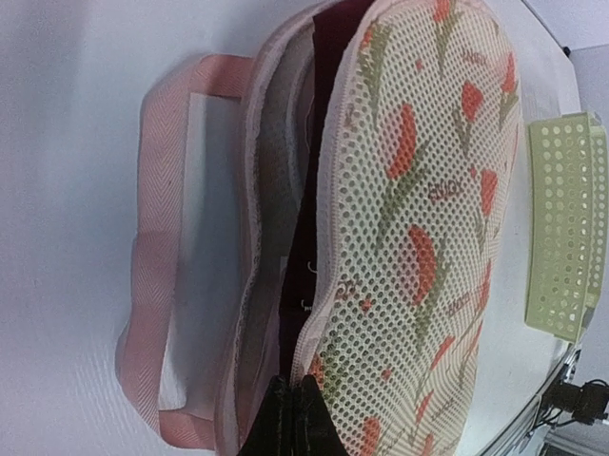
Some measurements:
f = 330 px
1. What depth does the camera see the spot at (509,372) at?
34.3 cm
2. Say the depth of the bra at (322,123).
10.4 cm
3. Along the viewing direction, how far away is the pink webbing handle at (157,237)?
12.8 cm
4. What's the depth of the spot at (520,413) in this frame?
41.3 cm
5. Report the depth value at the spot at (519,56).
31.3 cm
